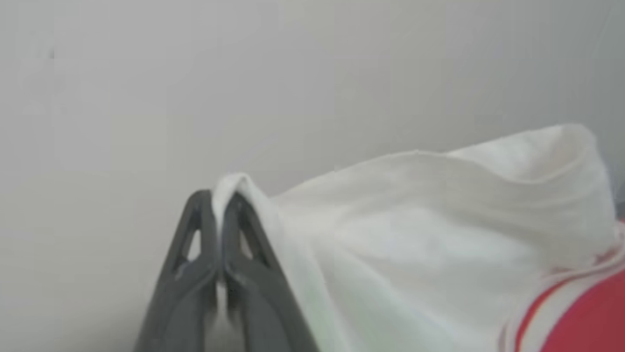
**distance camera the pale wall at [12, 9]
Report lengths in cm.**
About 26.3 cm.

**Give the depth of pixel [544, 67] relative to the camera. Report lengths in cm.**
About 45.6 cm.

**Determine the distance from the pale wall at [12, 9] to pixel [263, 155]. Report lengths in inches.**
About 9.8 in.

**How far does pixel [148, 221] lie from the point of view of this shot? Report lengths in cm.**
About 42.3 cm.

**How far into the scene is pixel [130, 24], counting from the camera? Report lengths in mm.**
About 298 mm.

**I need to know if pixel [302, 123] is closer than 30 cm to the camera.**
No.

